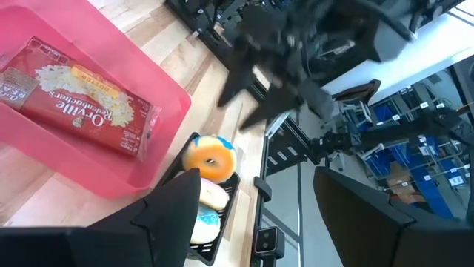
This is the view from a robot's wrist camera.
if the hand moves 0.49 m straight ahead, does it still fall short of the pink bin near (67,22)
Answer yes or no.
No
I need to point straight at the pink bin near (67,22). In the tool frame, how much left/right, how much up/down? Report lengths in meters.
To center the pink bin near (67,22) on the tool axis, the gripper moves 0.246 m left and 0.090 m up.
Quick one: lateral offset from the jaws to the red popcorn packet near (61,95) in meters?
For the fingers to line up with the red popcorn packet near (61,95), the hand should shift 0.218 m left.
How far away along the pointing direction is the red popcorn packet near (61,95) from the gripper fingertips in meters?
Only counting the approach direction, the red popcorn packet near (61,95) is forward of the fingertip plane by 0.181 m.
